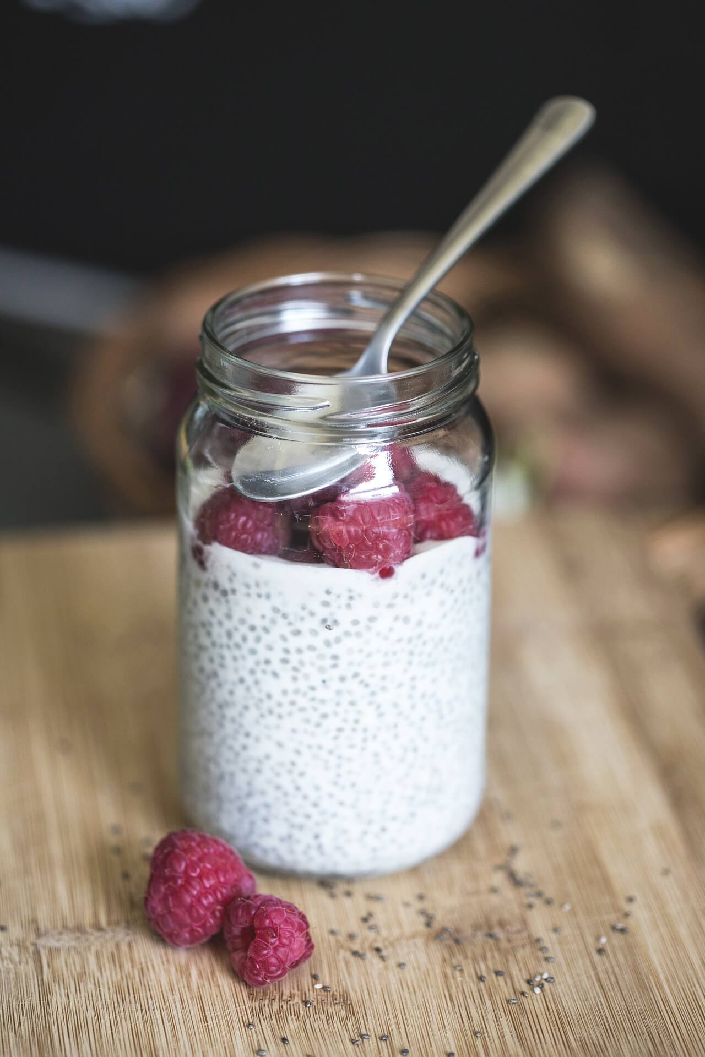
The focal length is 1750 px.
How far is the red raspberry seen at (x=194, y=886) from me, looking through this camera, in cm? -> 39.1 centimeters.
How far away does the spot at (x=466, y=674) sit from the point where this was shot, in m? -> 0.413 meters.
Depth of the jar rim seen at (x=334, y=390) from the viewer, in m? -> 0.374 meters.
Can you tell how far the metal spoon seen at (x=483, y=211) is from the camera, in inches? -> 15.3 inches.
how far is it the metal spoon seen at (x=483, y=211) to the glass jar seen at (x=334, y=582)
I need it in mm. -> 89 millimeters.
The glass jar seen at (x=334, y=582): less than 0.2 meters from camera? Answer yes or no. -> No.
